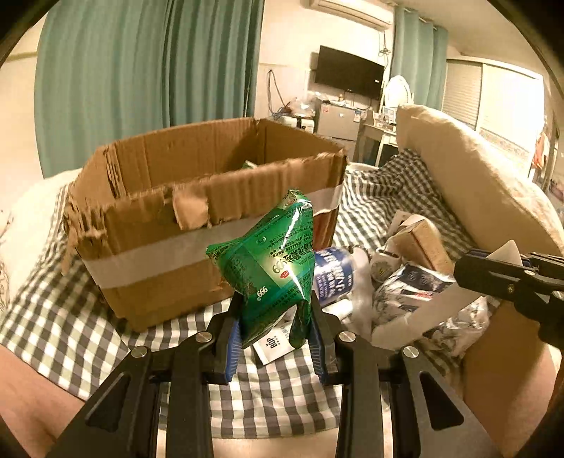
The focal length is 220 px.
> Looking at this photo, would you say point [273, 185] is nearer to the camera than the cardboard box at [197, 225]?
No
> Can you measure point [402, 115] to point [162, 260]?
It comes to 68.8 centimetres.
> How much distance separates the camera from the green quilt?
There isn't a green quilt in this view.
